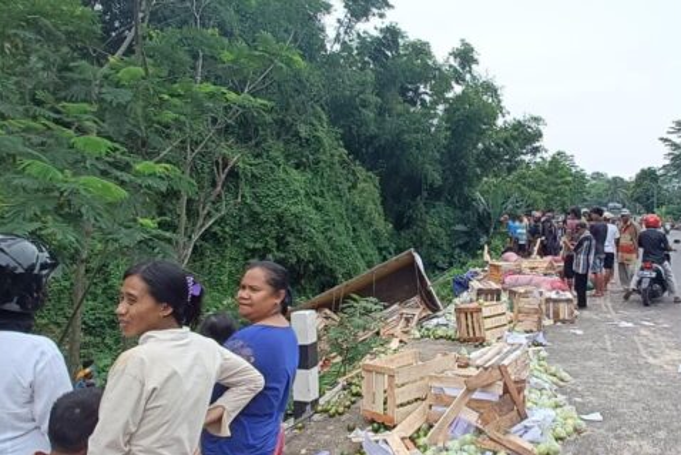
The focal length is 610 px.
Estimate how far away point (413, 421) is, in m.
4.809
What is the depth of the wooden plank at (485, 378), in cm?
479.3
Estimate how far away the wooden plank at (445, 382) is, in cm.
502.0
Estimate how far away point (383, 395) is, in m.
5.035
